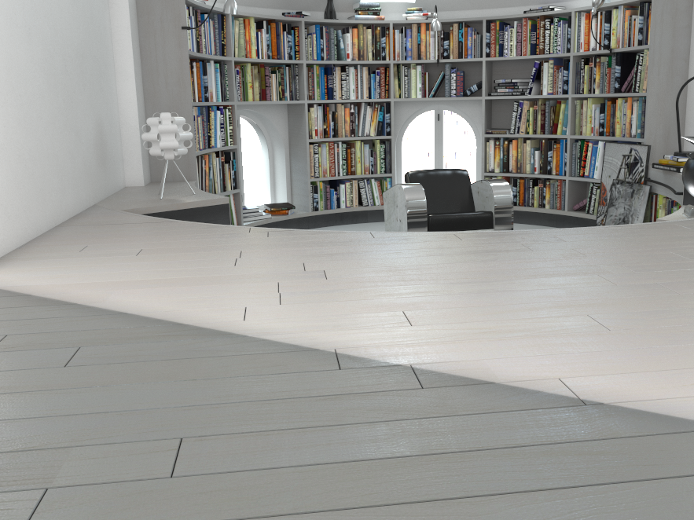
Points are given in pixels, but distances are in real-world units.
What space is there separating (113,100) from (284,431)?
13.4ft

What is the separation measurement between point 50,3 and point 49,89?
452mm

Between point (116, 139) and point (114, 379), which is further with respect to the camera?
point (116, 139)

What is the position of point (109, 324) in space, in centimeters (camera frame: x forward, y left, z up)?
(187, 63, -17)

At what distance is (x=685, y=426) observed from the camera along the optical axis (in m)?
1.20

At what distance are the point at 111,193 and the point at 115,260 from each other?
6.94 feet

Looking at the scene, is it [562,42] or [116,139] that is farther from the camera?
[562,42]

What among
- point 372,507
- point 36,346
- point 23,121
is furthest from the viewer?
point 23,121

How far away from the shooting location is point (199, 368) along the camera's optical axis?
1.54 m

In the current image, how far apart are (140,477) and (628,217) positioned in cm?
542

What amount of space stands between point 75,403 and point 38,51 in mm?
2471

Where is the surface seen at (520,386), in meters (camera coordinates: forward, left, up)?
(1.39, -0.35, -0.25)

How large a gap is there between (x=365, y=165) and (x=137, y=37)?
2831 millimetres

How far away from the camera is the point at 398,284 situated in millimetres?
2182

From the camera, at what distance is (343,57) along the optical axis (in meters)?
6.93

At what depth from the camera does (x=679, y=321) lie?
175 cm

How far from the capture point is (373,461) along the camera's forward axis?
1.12 m

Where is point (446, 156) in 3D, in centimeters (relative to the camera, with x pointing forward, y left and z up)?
(3228, -466, 483)

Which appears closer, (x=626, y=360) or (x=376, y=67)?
(x=626, y=360)

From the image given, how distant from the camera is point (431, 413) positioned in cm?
129

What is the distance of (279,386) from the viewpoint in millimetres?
1434

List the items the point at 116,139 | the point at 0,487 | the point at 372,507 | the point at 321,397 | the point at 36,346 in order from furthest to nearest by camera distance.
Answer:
the point at 116,139, the point at 36,346, the point at 321,397, the point at 0,487, the point at 372,507

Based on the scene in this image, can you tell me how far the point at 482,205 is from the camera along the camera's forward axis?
5.31m
